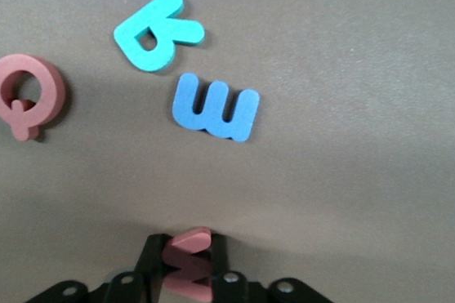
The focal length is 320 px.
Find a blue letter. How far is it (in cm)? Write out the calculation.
Pixel: (208, 120)
Edges: (208, 131), (221, 82)
Apparent size = sqrt((221 - 208)**2 + (131 - 82)**2) = 51 px
Real size ~ 2.3 cm
Depth = focal length * real size / apparent size = 320 * 2.3 / 51 = 14.4 cm
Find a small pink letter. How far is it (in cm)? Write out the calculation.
Pixel: (24, 114)
Edges: (1, 58), (48, 120)
Apparent size = sqrt((48 - 1)**2 + (120 - 58)**2) = 78 px
Real size ~ 3.4 cm
Depth = focal length * real size / apparent size = 320 * 3.4 / 78 = 13.9 cm
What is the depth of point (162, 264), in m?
0.154
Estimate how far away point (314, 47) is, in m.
0.144
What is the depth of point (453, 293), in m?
0.158
